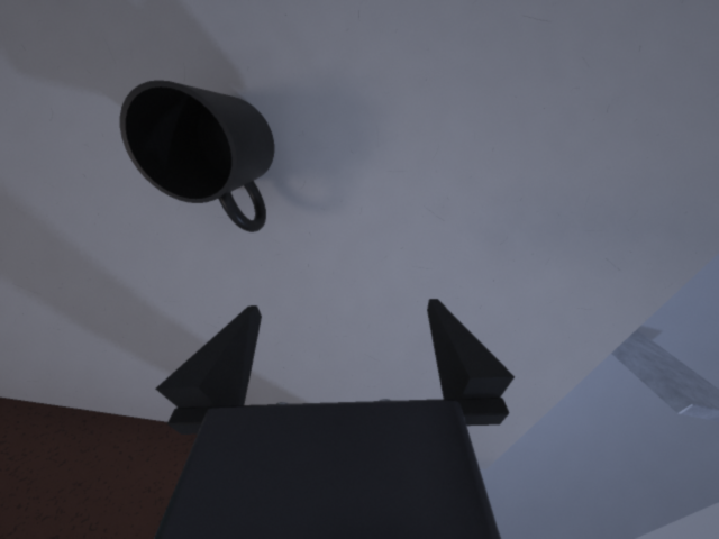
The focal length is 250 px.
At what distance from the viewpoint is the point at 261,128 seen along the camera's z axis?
0.203m

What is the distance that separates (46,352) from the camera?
0.361 m

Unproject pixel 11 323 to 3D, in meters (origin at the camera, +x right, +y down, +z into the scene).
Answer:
(-0.459, 0.072, 0.336)

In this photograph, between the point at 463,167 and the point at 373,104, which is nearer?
the point at 373,104

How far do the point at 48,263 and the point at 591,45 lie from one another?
0.567 m

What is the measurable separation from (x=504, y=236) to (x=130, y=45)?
1.208ft

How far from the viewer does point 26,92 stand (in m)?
0.212

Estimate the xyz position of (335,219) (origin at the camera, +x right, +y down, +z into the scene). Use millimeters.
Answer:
(-25, -52, 264)

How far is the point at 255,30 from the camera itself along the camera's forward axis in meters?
0.192

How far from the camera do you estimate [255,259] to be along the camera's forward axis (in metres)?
0.287

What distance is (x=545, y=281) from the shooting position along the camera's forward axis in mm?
300

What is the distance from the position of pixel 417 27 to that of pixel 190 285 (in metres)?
0.338

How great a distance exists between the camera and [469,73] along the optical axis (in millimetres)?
204

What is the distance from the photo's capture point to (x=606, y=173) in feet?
0.790

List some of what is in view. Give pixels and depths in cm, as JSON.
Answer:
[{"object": "mug", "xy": [198, 145], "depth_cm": 22.4}]

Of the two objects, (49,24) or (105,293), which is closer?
(49,24)

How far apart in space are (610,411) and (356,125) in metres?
2.698

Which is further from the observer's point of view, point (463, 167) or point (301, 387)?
point (301, 387)
